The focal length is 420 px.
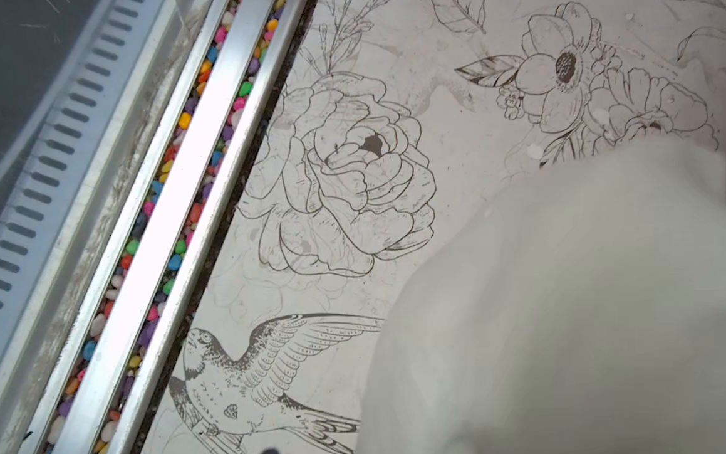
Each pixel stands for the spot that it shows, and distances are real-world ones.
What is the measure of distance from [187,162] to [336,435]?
0.635 ft

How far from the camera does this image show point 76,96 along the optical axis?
28.6cm

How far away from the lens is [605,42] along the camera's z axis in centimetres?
31.9

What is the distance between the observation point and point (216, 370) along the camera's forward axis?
10.50 inches

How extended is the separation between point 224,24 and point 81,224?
0.530 feet

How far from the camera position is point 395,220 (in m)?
0.289

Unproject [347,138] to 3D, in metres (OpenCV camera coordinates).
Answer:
(-0.011, -0.057, 0.296)

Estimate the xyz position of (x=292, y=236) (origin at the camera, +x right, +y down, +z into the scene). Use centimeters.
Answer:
(-4.7, 0.6, 28.3)

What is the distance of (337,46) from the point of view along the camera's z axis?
307 millimetres

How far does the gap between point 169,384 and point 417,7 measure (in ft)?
0.975

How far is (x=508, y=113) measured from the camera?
1.003ft

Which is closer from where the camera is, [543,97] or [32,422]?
[32,422]

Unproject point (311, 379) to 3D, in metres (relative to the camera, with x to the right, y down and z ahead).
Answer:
(-0.033, 0.091, 0.268)

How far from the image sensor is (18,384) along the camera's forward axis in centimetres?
25.6

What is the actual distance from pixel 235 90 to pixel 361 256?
13.9cm

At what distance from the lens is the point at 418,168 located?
0.295 meters

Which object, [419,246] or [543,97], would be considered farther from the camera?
[543,97]

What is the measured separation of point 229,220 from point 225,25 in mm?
133

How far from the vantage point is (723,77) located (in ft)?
1.051

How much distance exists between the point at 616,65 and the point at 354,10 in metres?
0.199

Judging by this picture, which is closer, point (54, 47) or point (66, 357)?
point (66, 357)
